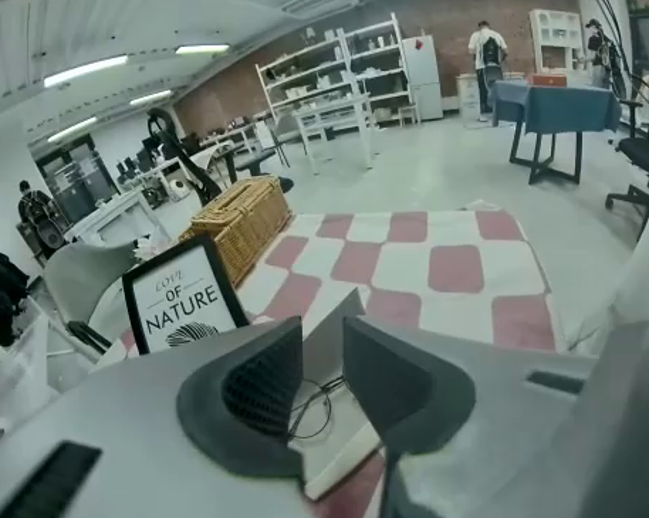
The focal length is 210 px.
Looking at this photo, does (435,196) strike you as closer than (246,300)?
No

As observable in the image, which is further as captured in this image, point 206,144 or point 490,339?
point 206,144

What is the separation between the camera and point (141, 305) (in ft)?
0.807

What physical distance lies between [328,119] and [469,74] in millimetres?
3139

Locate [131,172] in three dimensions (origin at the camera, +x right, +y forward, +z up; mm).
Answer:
(-4436, 3573, 1770)

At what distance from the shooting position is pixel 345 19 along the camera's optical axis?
2326 millimetres

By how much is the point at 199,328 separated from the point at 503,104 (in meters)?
2.344

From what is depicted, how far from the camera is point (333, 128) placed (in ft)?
11.777

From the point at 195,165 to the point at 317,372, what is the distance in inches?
44.05

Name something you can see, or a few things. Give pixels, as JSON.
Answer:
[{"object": "pale tray", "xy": [345, 453]}]

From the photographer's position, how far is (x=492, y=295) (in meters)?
0.223

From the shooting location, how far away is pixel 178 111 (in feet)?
14.591

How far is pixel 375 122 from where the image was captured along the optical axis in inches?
136.80

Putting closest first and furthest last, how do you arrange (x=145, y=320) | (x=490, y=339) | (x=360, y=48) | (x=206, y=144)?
(x=490, y=339) < (x=145, y=320) < (x=360, y=48) < (x=206, y=144)

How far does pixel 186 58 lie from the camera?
2752 millimetres

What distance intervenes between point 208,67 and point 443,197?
5946 millimetres

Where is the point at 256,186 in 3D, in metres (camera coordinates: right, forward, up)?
(-0.146, 0.421, 0.151)

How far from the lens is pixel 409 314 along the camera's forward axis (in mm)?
251
